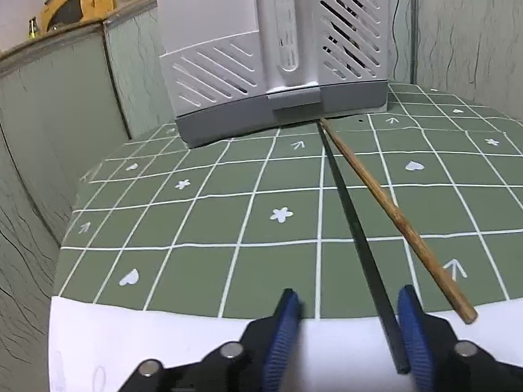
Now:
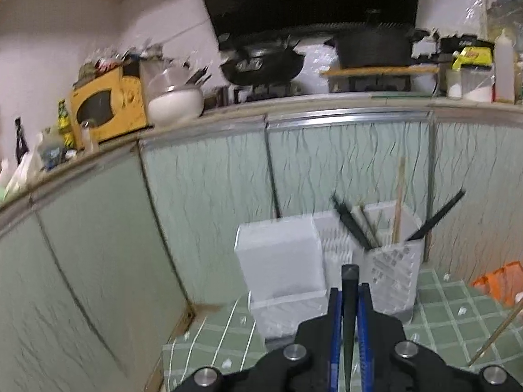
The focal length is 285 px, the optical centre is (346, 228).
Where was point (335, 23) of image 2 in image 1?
out of view
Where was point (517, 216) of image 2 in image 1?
[515, 84]
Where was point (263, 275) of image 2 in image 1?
[184, 23]
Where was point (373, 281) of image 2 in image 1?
[325, 20]
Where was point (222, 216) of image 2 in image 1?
hidden
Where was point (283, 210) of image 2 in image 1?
hidden
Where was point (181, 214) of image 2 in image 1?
[141, 87]
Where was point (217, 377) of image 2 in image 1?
on the gripper
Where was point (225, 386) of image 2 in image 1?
on the gripper
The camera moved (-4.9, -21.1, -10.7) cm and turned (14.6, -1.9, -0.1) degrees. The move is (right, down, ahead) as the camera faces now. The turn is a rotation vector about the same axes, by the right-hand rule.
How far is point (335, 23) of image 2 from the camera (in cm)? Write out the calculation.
Match in image 1: out of view, so can't triangulate
Depth ≈ 99.6 cm
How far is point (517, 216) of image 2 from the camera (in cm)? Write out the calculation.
Match in image 1: (515, 84)
Lens distortion: too large to triangulate
Depth ≈ 83.4 cm
